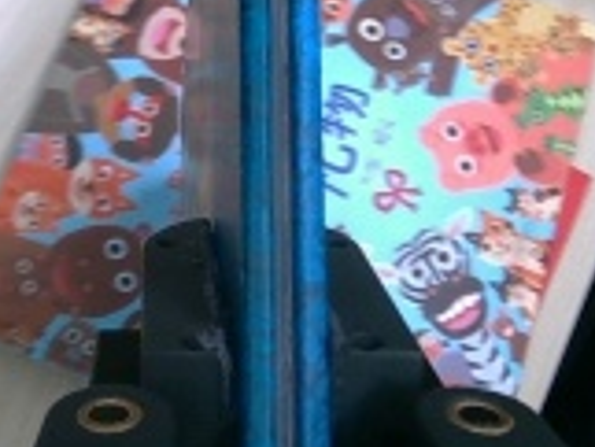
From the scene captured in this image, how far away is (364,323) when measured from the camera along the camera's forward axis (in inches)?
3.35

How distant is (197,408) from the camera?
0.079m

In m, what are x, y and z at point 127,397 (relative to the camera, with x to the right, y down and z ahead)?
(-0.016, 0.016, 0.074)

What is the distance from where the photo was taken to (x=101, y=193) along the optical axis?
365 mm

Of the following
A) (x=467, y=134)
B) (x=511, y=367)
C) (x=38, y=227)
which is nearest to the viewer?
(x=38, y=227)

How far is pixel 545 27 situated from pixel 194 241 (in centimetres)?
37.7

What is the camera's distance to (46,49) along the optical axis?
1.348 feet

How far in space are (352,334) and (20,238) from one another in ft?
0.978

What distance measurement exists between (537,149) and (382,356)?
0.366 m

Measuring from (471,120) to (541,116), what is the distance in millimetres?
38

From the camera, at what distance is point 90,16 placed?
38.7 centimetres

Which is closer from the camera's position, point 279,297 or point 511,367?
point 279,297

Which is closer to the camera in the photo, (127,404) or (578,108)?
(127,404)

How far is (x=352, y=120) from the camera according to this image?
0.406 m

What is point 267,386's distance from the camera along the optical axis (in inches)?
2.93

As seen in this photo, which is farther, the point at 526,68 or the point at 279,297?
the point at 526,68

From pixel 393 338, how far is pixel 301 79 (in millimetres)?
27

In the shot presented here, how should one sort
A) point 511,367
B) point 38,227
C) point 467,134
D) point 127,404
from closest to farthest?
point 127,404, point 38,227, point 511,367, point 467,134

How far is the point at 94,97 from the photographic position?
37.6 cm

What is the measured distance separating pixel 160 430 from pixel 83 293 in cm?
29.4

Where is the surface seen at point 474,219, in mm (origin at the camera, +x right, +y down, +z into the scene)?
(84, -2, 407)

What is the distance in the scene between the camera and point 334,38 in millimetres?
415

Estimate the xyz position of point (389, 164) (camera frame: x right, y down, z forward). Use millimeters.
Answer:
(43, -29, 404)
